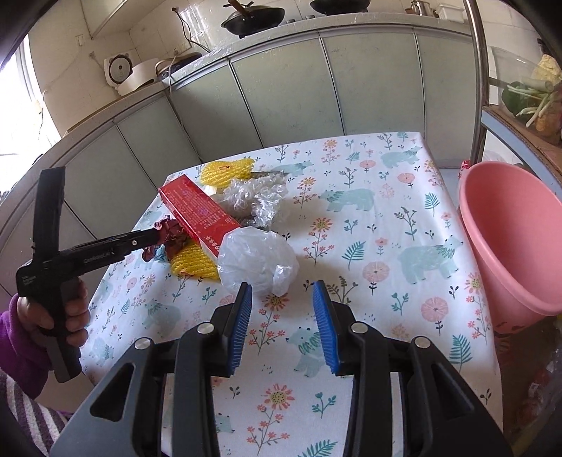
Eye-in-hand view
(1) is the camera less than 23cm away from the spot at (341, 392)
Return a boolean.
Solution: True
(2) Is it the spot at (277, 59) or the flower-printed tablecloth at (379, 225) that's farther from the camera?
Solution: When the spot at (277, 59) and the flower-printed tablecloth at (379, 225) are compared by camera distance, the farther is the spot at (277, 59).
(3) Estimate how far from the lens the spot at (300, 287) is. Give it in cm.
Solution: The spot at (300, 287) has a depth from the camera of 18.1cm.
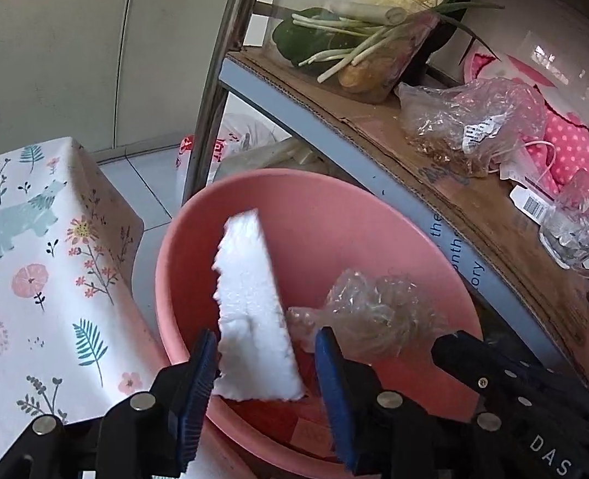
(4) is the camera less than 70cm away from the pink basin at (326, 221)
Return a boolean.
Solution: True
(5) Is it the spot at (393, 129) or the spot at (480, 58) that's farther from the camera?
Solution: When the spot at (393, 129) and the spot at (480, 58) are compared by camera distance, the farther is the spot at (480, 58).
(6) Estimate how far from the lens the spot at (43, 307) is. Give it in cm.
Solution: The spot at (43, 307) has a depth from the camera of 13.2cm.
